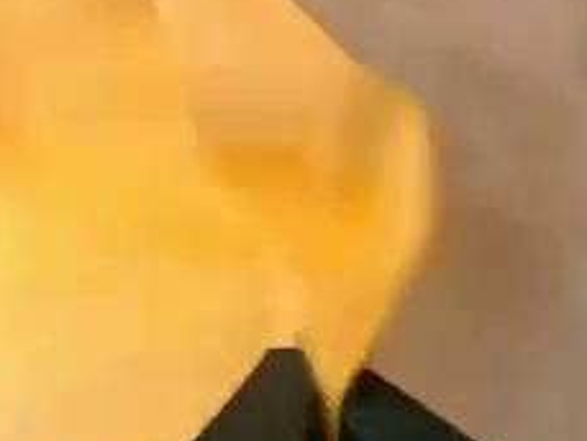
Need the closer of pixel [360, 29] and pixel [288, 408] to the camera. Pixel [288, 408].
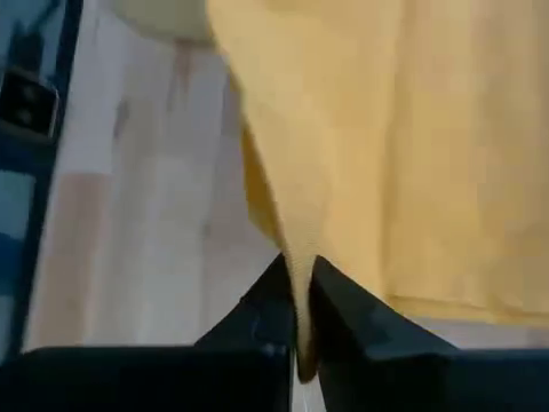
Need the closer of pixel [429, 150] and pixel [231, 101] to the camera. Pixel [429, 150].
